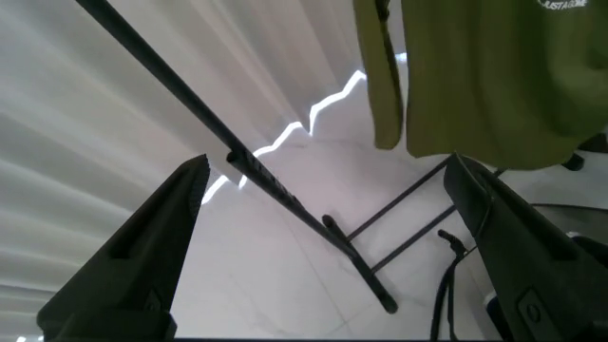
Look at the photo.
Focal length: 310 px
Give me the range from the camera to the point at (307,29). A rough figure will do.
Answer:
Around 1160 millimeters
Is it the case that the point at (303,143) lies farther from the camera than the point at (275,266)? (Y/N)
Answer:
Y
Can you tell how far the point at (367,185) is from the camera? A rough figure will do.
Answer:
Around 1191 millimeters
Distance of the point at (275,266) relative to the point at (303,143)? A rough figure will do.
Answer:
Around 549 millimeters
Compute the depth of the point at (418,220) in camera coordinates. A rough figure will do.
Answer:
Around 1053 millimeters
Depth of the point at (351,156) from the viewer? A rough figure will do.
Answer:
Around 1283 millimeters
